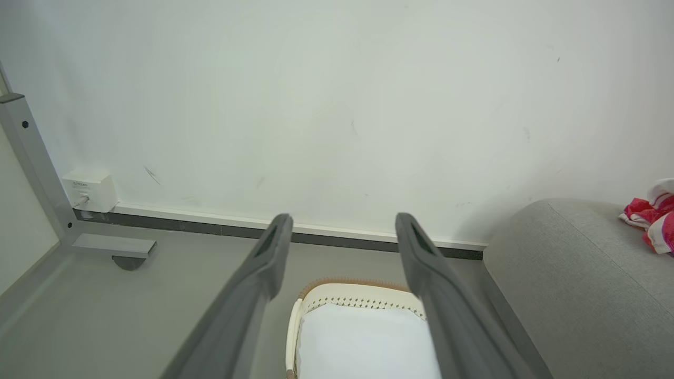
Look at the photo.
Find the distance between pixel (77, 309) and the camera.
(A) 184.6 inches
(B) 19.9 inches
(C) 87.9 inches
(D) 41.8 inches
(B) 19.9 inches

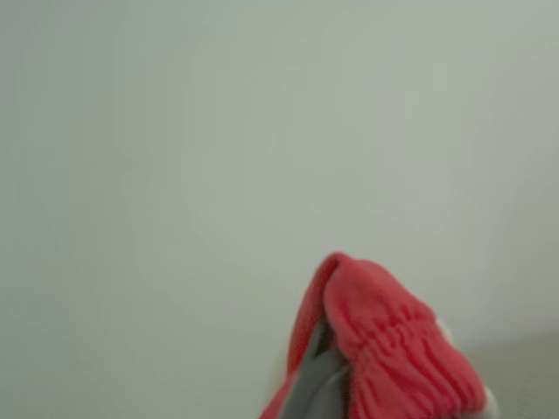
Find the distance between pixel (31, 95) and the camera.
(A) 37.8 inches
(B) 18.8 inches
(B) 18.8 inches

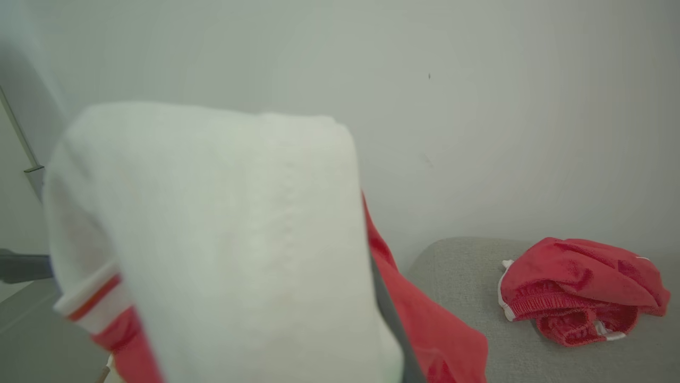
Find the distance between pixel (313, 72) and the camera.
(A) 20.7 inches
(B) 29.6 inches
(A) 20.7 inches

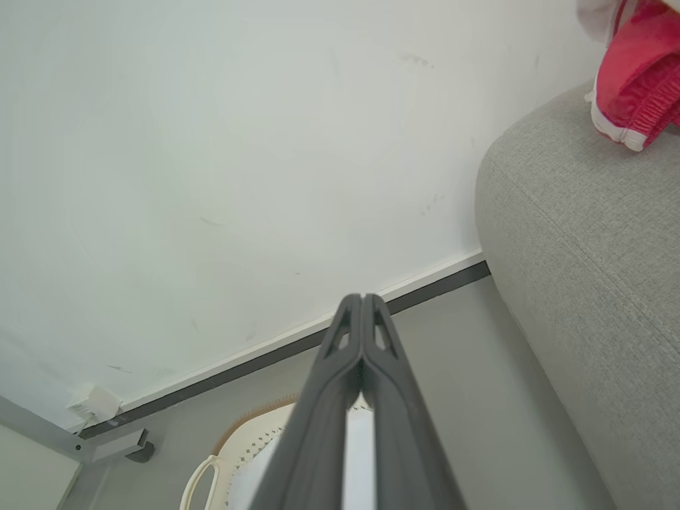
Find the distance between pixel (536, 255) and the camera.
(A) 5.9 inches
(B) 11.5 inches
(C) 1.5 inches
(D) 3.0 inches
(B) 11.5 inches

